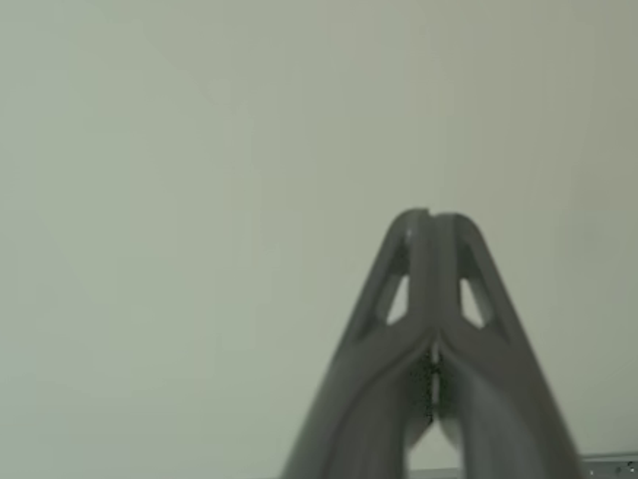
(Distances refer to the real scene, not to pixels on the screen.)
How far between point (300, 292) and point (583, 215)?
0.32 metres

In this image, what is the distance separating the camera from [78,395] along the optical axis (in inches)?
34.11

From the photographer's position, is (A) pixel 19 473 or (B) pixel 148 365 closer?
(B) pixel 148 365

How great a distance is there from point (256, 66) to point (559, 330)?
0.46 m

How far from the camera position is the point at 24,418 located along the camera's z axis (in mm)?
890

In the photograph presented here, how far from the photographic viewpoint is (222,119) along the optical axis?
2.250ft

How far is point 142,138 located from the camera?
2.275ft

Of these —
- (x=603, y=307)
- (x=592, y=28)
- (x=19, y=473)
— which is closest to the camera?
(x=592, y=28)

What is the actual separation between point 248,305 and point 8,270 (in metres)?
0.24

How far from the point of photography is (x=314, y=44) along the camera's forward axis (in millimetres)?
645

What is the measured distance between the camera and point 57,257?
2.500 feet

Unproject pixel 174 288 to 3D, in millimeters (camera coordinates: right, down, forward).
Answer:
(-149, 50, 786)

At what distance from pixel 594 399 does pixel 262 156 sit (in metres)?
0.52

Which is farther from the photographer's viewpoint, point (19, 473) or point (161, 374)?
point (19, 473)

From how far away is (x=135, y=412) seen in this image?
0.88 metres

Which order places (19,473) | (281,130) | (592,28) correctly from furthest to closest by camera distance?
(19,473) > (281,130) > (592,28)

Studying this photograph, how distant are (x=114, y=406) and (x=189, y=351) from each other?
0.399 feet

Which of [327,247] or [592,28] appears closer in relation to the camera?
[592,28]

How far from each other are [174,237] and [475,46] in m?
0.36

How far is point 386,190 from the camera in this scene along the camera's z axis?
0.72 m

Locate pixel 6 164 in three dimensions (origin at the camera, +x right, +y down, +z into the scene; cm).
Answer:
(-29.0, -7.2, 70.5)

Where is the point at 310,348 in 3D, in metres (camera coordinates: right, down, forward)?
(-0.008, 0.122, 0.830)

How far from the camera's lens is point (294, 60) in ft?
2.15
